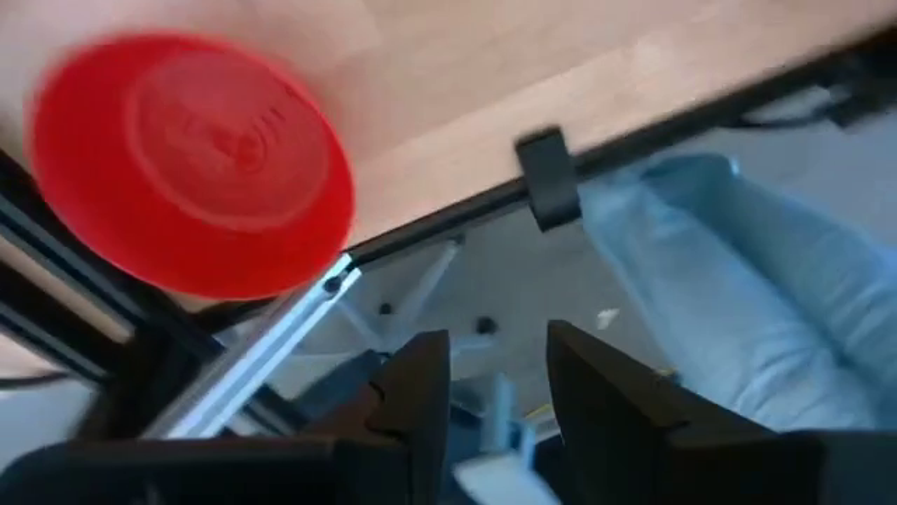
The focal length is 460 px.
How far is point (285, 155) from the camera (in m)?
0.233
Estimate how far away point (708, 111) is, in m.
0.237
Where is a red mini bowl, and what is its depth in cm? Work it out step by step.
Location: (191, 166)
Edges: (166, 288), (217, 42)
Apparent size = √((217 - 166)² + (288 - 42)²) = 251 px
True size ≈ 12.5 cm
Depth = focal length · true size / apparent size = 460 · 12.5 / 251 = 22.9 cm
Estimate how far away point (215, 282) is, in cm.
24.0
